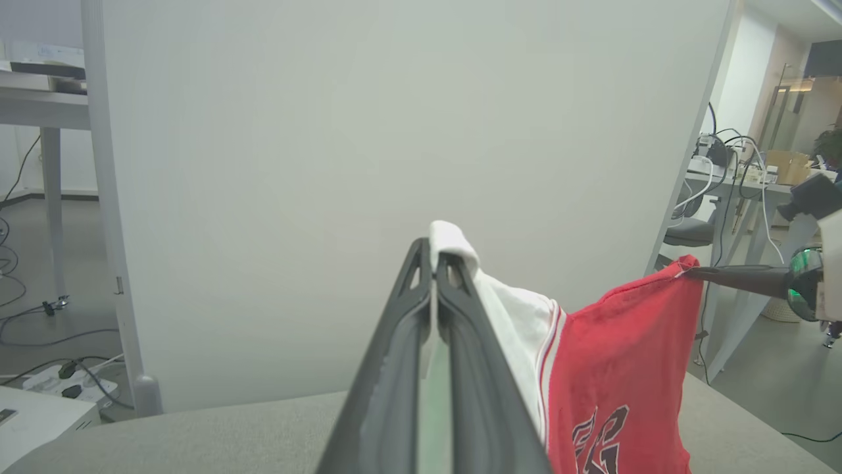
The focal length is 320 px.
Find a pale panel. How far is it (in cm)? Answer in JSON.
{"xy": [395, 131], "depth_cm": 58.2}
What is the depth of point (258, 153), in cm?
53.5
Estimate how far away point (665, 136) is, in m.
0.74
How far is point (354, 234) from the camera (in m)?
0.62
